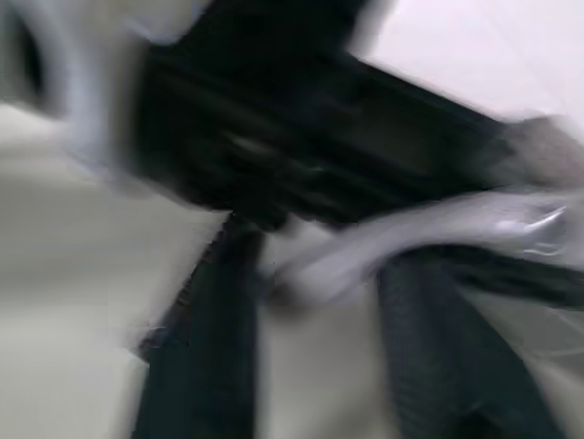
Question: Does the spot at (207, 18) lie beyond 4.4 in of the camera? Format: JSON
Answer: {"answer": false}

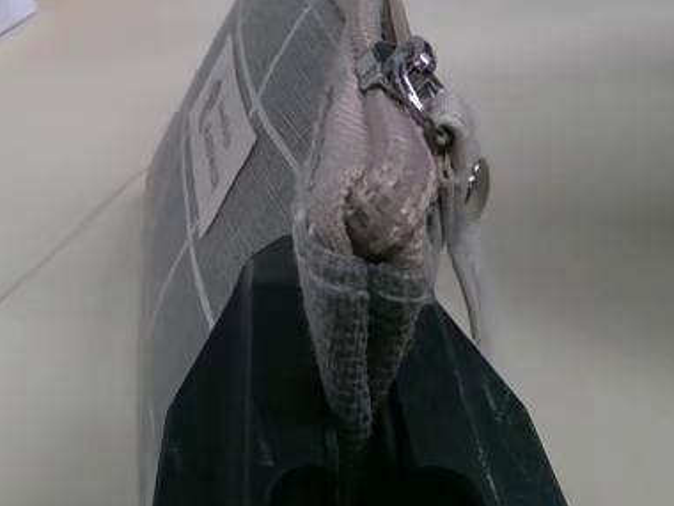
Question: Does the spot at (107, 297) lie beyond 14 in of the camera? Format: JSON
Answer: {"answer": false}

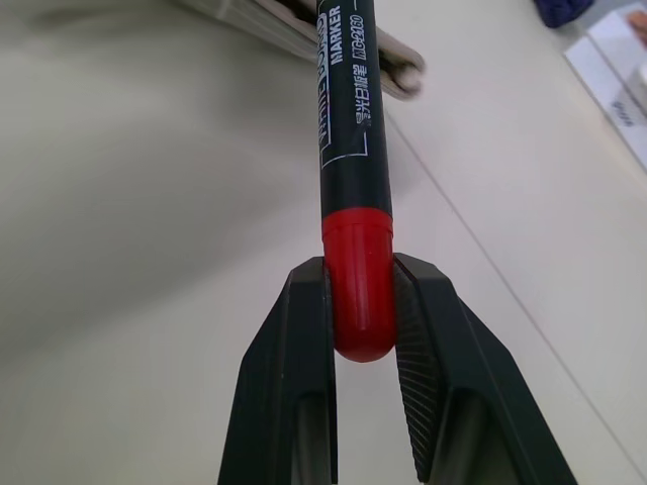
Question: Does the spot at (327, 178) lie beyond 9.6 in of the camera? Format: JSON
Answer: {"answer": false}

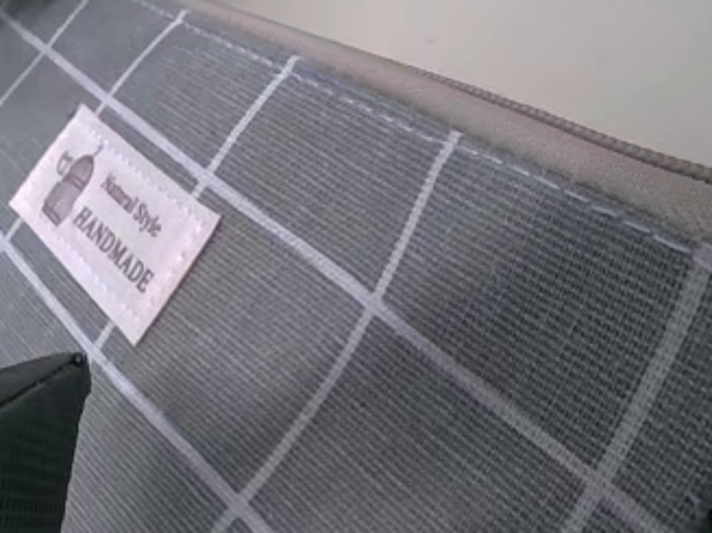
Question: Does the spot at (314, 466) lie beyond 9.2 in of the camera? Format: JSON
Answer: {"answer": false}

